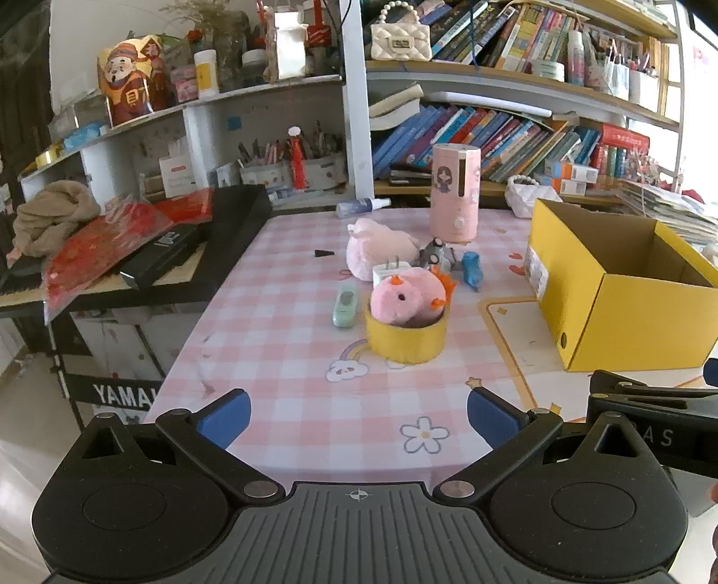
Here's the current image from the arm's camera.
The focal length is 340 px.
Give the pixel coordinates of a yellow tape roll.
(406, 337)
